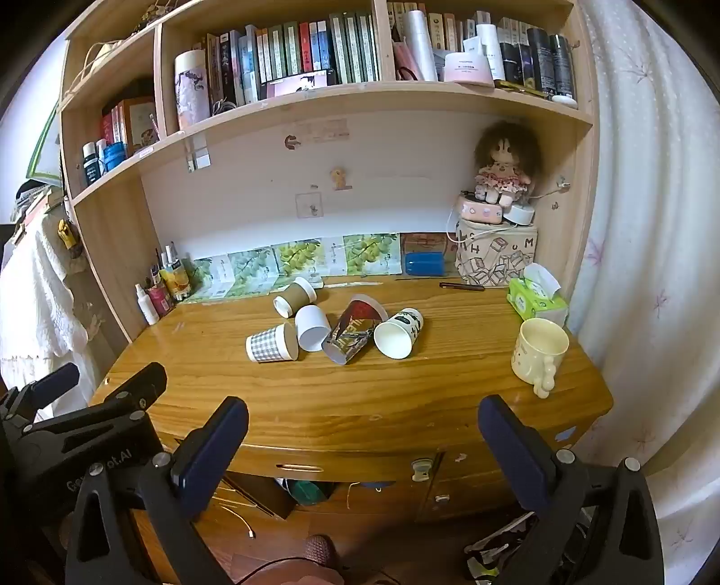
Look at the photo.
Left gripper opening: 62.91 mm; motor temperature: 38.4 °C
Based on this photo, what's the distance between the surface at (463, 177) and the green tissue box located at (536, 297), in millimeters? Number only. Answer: 367
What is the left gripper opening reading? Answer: 62.91 mm
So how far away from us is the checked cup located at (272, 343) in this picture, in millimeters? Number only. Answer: 477
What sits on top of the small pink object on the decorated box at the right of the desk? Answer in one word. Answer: Doll
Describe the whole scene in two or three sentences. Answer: A wooden desk stands against a white wall, with shelves of books and bottles above it and a pale curtain to the right. Four paper cups lie on their sides near the middle of the desk, and a pale yellow mug and a green tissue pack are at the right. Two black robot arms reach in from the bottom of the view.
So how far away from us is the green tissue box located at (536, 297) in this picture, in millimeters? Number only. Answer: 495
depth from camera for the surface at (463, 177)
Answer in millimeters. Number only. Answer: 631
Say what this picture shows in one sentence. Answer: A two-armed robot faces a wooden desk with shelves above it and several paper cups lying on the desktop.
